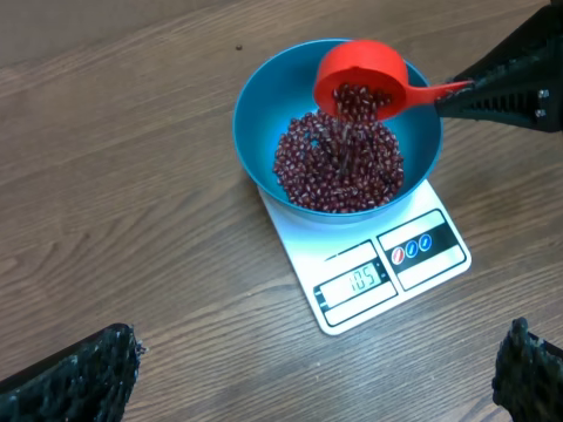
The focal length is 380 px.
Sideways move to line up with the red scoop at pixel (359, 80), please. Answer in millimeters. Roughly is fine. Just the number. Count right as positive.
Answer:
23
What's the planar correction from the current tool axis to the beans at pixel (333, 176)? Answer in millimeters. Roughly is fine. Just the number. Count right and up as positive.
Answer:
(9, -50)
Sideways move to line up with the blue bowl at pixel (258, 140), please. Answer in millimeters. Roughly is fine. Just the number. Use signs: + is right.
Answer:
-57
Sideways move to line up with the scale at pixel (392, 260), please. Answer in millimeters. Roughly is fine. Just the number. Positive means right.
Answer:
62
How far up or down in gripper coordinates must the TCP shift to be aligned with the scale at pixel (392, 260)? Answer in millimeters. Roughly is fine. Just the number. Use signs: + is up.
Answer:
-119
